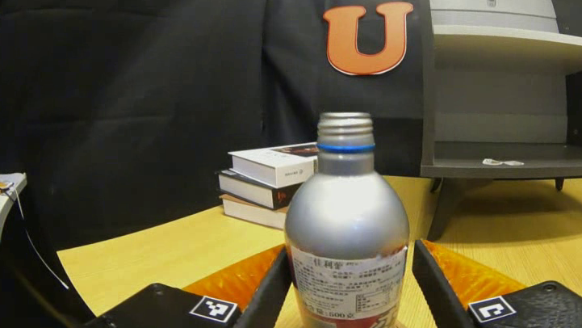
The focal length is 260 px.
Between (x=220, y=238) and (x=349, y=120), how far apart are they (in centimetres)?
34.7

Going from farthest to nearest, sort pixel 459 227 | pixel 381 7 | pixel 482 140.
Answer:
pixel 381 7, pixel 482 140, pixel 459 227

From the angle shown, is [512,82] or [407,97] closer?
[512,82]

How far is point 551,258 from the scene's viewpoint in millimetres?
184

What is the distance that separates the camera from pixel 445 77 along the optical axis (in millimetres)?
430

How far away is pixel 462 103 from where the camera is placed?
0.43 metres

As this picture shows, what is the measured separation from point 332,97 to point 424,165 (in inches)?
20.84

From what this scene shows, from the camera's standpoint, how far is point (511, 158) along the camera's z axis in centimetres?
27.3

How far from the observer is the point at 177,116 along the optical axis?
0.72m

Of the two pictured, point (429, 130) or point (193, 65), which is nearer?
point (429, 130)

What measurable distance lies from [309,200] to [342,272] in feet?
0.14

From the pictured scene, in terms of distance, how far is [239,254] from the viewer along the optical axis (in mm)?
347

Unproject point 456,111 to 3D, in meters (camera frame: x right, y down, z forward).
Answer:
(0.340, -0.118, 0.444)

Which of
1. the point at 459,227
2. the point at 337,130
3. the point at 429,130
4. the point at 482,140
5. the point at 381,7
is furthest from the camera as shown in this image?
the point at 381,7

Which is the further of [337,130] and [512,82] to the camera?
[512,82]

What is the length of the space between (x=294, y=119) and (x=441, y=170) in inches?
25.69

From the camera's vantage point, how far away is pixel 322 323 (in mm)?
126

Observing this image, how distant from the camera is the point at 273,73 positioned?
85.5cm

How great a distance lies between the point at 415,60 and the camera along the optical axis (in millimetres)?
595

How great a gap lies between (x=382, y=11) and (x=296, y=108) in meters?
0.46

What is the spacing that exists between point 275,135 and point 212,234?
1.843 feet

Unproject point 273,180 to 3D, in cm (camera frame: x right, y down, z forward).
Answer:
(-2.8, 2.9, 39.9)

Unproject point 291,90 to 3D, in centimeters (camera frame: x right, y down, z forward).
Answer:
(-0.7, -27.8, 83.5)
